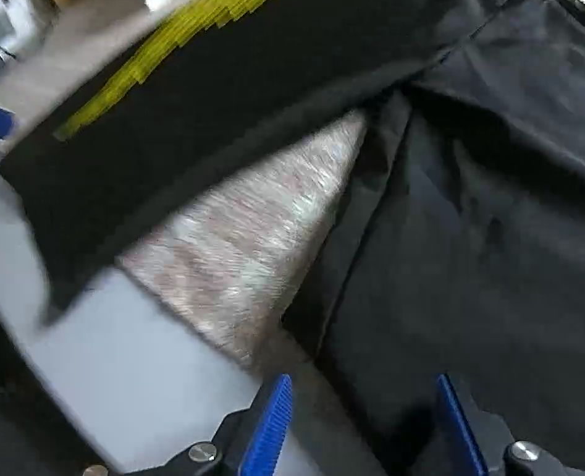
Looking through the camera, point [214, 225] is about 17.1 centimetres away.
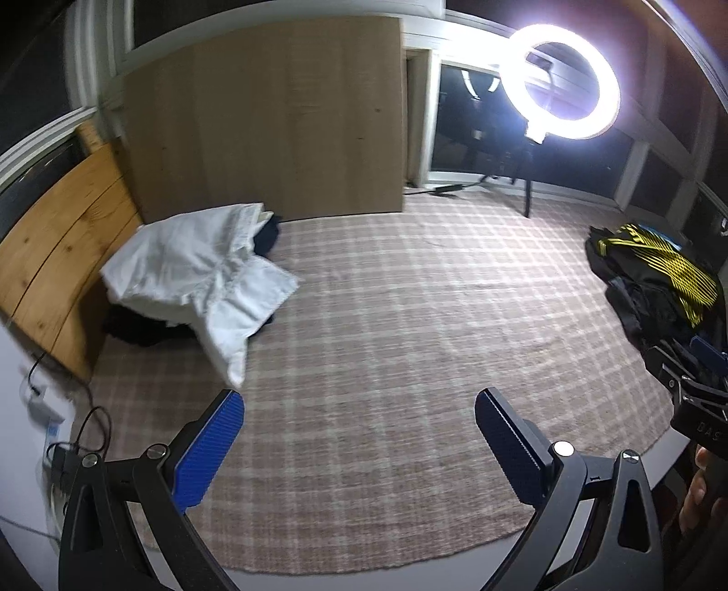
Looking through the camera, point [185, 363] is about 31.4 centimetres away.
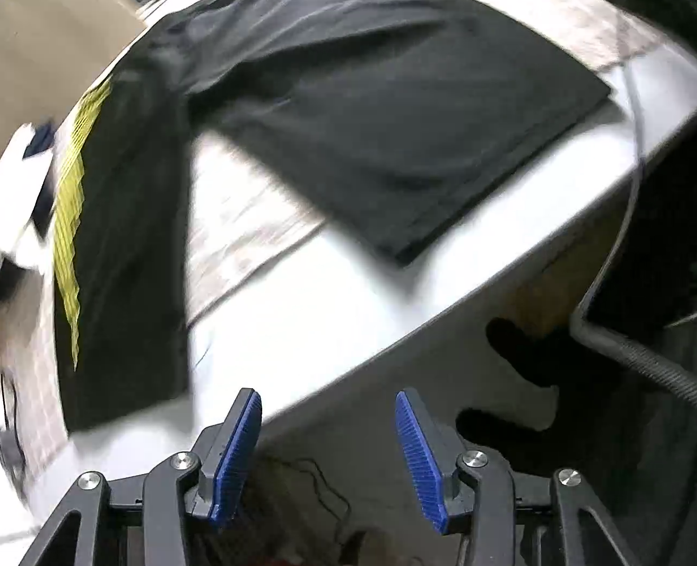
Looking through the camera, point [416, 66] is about 17.0 centimetres away.
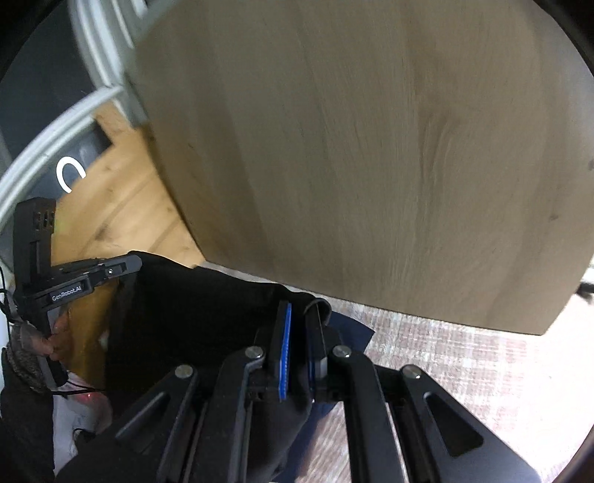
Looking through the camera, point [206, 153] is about 22.3 centimetres away.
